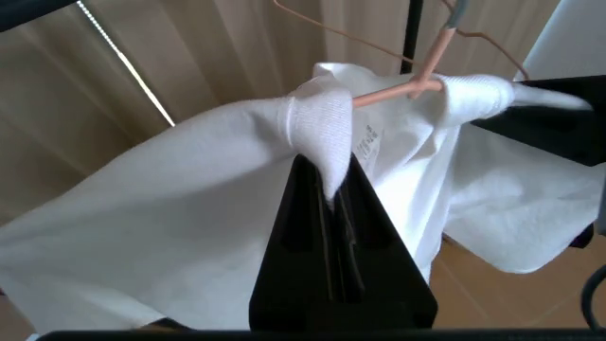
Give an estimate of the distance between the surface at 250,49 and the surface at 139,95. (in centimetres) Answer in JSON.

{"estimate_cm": 25.7}

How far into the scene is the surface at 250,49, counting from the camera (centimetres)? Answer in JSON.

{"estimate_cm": 70.0}

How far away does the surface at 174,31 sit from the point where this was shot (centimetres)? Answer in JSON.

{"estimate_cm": 60.0}

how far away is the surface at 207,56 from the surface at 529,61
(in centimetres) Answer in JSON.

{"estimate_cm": 140.2}

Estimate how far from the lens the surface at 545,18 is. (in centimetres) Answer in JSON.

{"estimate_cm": 119.9}

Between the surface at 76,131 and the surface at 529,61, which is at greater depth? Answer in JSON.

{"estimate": "surface at 529,61"}

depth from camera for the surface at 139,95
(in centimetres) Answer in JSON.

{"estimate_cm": 63.2}

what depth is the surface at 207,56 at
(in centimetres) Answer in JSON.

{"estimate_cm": 68.2}

